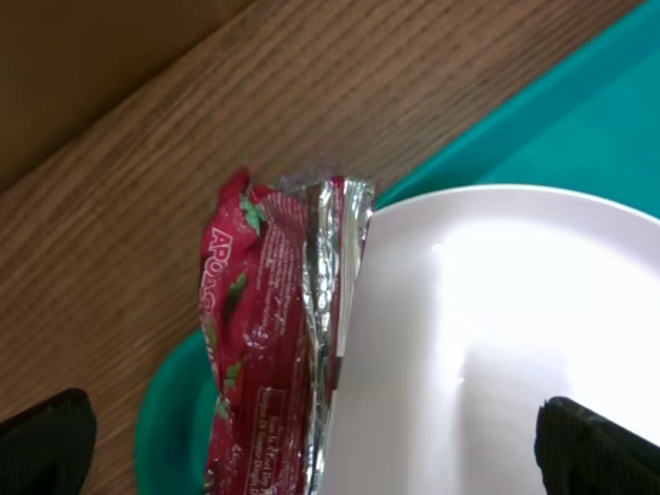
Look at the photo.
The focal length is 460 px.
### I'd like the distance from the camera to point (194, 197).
About 7.6 inches.

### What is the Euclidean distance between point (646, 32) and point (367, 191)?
About 4.5 inches.

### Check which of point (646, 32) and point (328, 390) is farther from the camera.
Point (646, 32).

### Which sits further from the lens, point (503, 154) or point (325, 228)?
Point (503, 154).

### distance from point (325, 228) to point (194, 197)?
About 3.0 inches.

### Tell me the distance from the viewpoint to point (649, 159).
About 6.4 inches.

